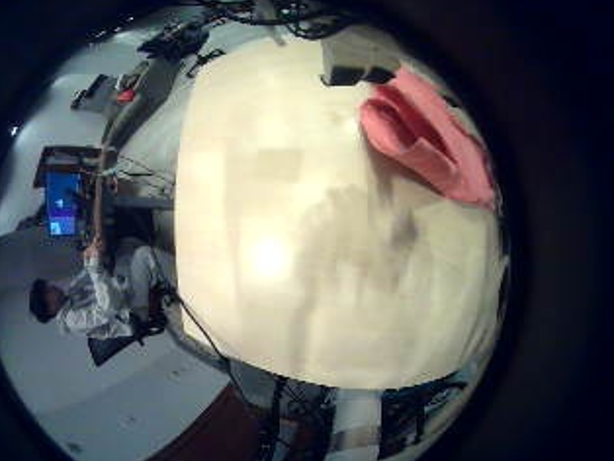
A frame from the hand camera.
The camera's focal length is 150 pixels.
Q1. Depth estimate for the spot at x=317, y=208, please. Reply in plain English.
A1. The spot at x=317, y=208 lies at roughly 7.5 inches from the camera.

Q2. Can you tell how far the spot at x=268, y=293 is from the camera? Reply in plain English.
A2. The camera sees the spot at x=268, y=293 at a depth of 7.6 inches.

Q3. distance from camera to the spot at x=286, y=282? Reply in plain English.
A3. In camera coordinates, the spot at x=286, y=282 has a depth of 7.5 inches.

